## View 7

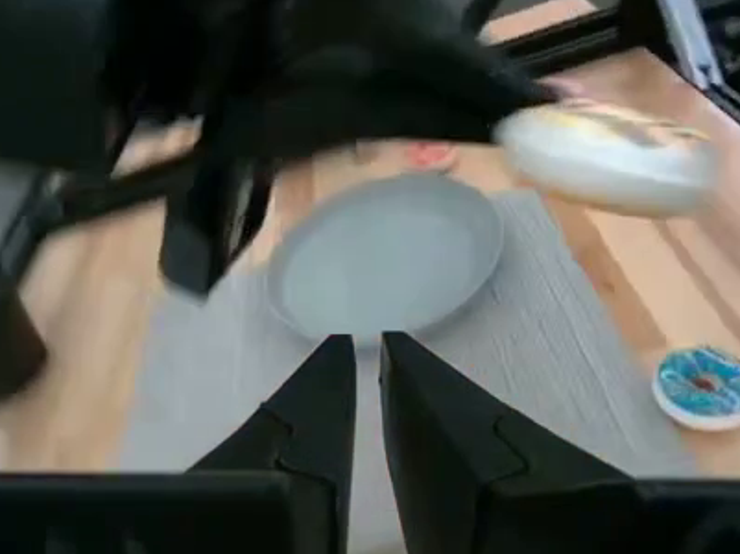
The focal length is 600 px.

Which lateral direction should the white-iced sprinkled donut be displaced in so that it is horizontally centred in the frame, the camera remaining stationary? left
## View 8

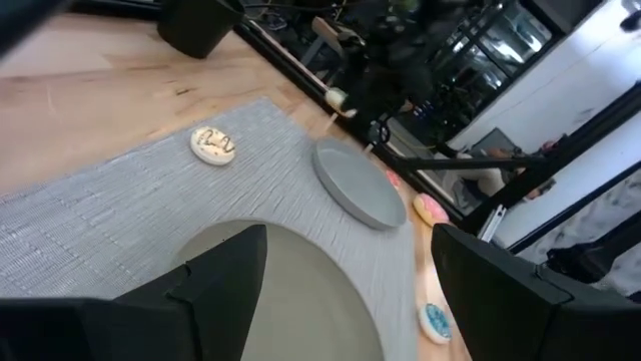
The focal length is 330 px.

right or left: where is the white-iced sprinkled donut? left
